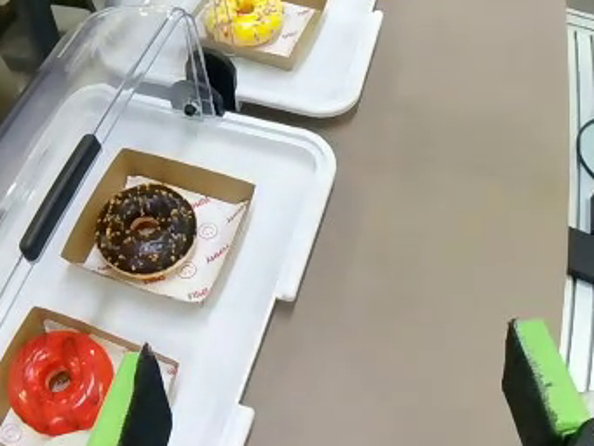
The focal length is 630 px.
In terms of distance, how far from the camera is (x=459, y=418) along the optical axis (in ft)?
1.654

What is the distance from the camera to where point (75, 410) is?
18.16 inches

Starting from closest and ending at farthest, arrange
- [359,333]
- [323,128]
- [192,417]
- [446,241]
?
[192,417] < [359,333] < [446,241] < [323,128]

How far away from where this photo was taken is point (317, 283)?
56.6 centimetres

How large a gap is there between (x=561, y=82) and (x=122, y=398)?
0.704 metres

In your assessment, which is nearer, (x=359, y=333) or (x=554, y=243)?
(x=359, y=333)

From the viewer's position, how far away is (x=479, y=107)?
680 mm

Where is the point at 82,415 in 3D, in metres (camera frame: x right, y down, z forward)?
(-0.166, 0.153, 0.462)

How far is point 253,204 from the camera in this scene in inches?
23.52

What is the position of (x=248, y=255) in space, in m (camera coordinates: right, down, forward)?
(-0.044, 0.029, 0.570)

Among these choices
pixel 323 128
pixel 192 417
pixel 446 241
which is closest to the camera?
pixel 192 417

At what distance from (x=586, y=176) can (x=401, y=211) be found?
0.361 m

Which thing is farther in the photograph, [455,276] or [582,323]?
[582,323]

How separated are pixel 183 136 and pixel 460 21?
383 millimetres

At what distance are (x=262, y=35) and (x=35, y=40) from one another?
50.71 inches

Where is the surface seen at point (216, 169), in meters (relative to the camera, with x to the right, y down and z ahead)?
(-0.078, -0.051, 0.611)

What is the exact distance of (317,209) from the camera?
0.579 metres

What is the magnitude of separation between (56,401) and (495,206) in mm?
443

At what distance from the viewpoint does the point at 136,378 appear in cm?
13.5

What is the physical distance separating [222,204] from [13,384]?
253 millimetres

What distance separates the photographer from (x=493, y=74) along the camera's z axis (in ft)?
2.320

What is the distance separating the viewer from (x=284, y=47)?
70.8 centimetres

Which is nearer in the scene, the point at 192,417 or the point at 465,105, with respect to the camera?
the point at 192,417
